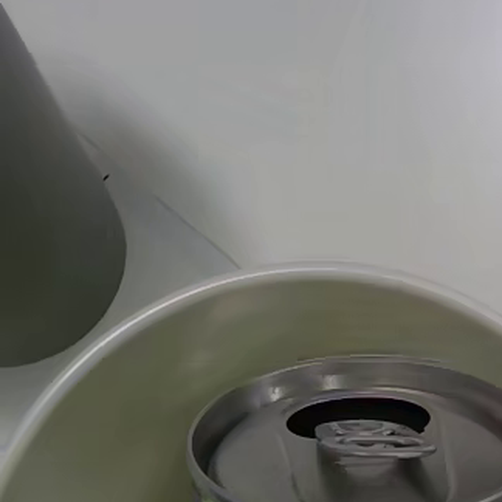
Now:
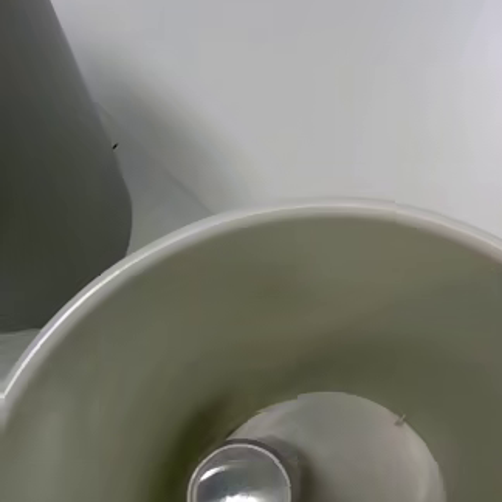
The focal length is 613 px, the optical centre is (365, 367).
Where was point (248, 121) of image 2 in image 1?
[235, 144]
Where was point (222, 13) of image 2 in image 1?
[205, 35]
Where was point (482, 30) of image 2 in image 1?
[465, 39]
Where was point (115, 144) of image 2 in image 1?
[106, 176]
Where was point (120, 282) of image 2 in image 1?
[103, 351]
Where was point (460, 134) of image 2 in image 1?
[446, 146]
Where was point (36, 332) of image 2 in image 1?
[38, 364]
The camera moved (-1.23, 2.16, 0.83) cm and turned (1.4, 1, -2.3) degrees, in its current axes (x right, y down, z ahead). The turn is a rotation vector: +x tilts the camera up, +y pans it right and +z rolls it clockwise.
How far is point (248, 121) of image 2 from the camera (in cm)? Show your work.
Match in image 1: (235, 144)
Lens distortion: small
Without the rotation = (235, 144) rotated by (-1.4, -1, 2.3) degrees = (234, 155)
Disparity in y = 155 - 121 = 34 px
Pixels from centre = 155 - 367 = -212 px
Depth = (focal length * move down - pixels from centre * move ahead) / disparity = (613 * 2.16 - (-212) * 0.83) / 34 = (1324.08 - (-175.96)) / 34 = 1500.04 / 34 = 44.1 cm
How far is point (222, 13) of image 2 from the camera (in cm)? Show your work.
Match in image 1: (205, 35)
Lens distortion: too large to triangulate
Depth ≈ 45.6 cm
